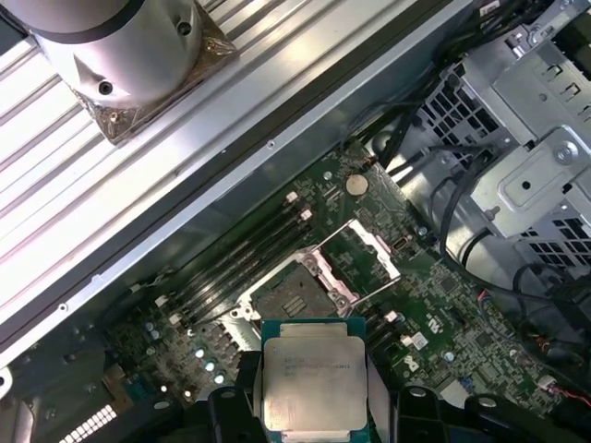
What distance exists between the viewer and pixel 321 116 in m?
0.195

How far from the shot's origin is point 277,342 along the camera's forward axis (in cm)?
15.6

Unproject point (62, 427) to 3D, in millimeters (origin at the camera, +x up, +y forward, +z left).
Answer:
(-135, 242, 154)

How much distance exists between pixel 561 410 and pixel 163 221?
367 millimetres

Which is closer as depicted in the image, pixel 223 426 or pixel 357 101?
pixel 223 426

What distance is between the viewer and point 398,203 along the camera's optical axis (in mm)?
338

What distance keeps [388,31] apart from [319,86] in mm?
48

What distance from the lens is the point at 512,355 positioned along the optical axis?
0.325 m

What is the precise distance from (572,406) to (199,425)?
35.6cm

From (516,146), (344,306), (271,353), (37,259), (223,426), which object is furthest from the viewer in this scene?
(37,259)

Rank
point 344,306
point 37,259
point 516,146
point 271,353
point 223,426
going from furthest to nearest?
point 37,259 > point 344,306 > point 516,146 > point 271,353 > point 223,426

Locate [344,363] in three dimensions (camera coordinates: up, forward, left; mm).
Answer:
(-58, 154, -22)

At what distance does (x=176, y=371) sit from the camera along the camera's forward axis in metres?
0.330

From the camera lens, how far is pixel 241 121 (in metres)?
0.370

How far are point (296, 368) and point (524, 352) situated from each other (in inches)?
10.72

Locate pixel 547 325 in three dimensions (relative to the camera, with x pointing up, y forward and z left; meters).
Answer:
(-0.088, 0.320, -0.224)

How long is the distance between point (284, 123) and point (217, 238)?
0.561ft

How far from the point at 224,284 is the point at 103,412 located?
0.136 m

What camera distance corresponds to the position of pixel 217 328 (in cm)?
32.7

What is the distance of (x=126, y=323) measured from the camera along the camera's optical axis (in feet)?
1.096

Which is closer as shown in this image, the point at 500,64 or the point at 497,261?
the point at 500,64

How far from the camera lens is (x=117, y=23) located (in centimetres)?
27.7

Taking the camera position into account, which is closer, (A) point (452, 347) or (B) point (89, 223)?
(A) point (452, 347)
